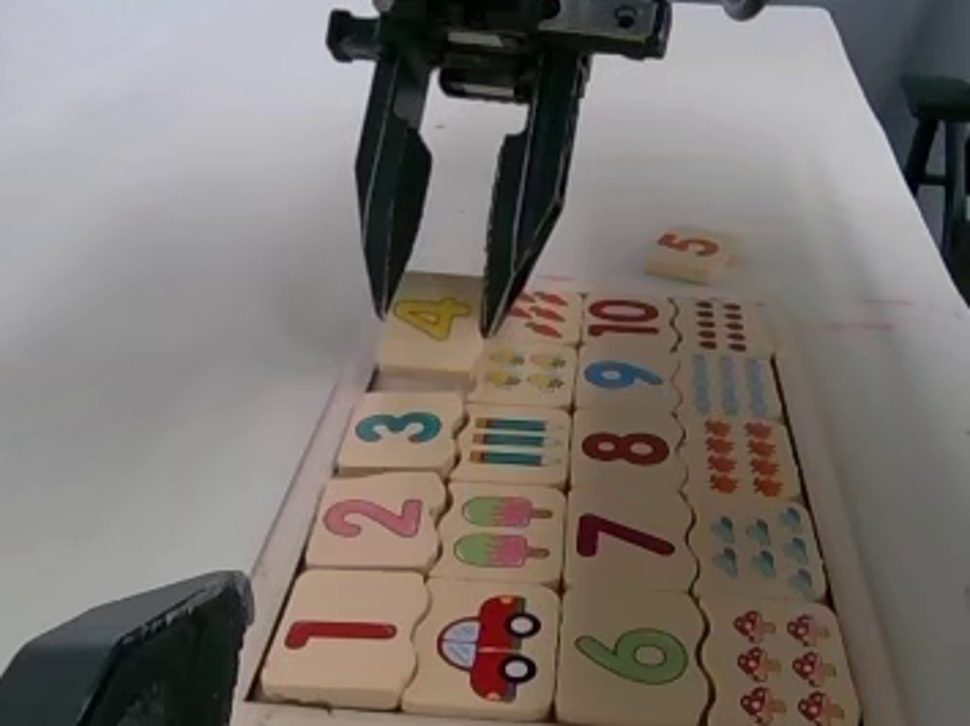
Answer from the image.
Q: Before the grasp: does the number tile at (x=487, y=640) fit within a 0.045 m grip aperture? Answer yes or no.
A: Yes.
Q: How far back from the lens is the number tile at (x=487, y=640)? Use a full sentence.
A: The number tile at (x=487, y=640) sits 0.211 m from the camera.
